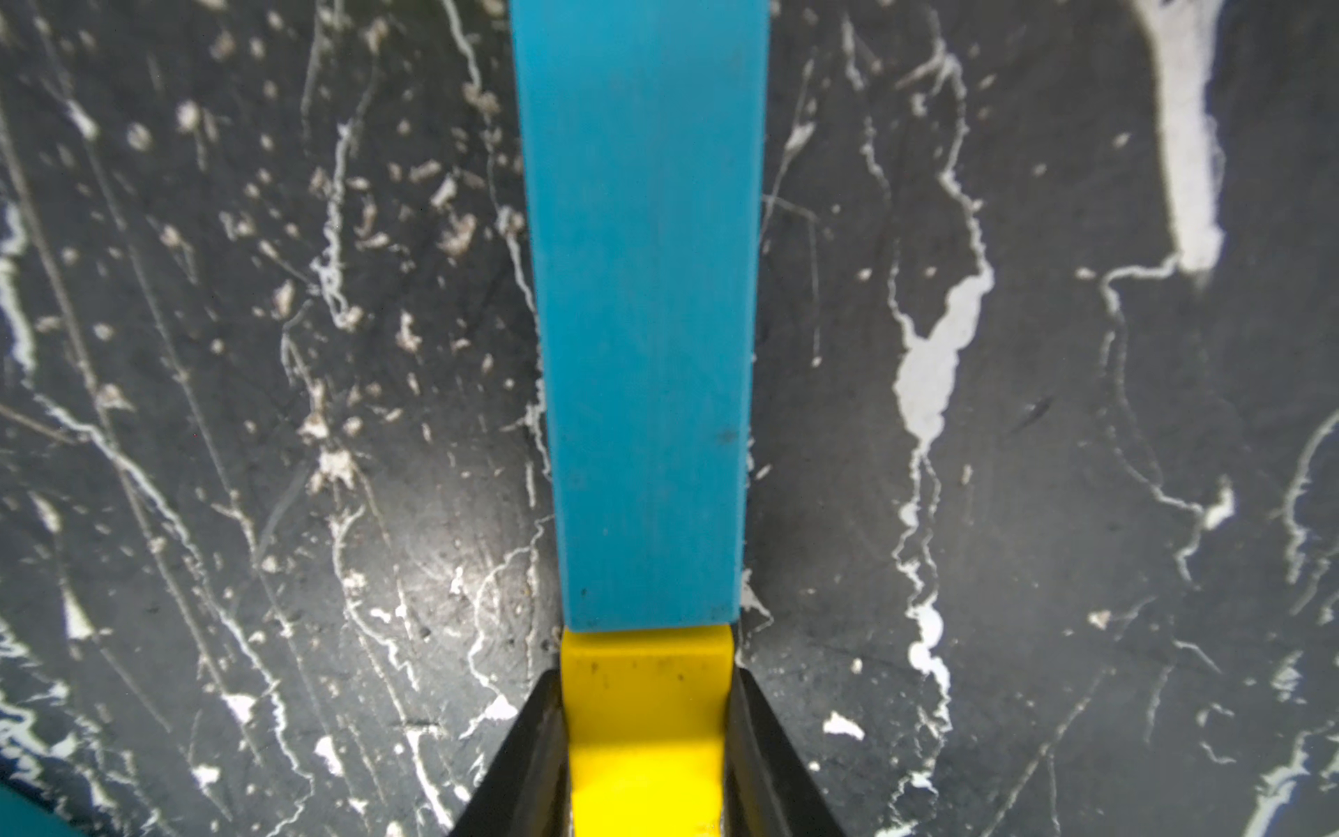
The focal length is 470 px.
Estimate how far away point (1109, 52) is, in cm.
6.9
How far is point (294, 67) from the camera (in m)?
0.064
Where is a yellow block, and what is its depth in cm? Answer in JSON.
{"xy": [644, 681], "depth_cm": 8.0}
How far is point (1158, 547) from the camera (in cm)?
9.8
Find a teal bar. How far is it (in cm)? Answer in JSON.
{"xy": [639, 77], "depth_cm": 5.3}
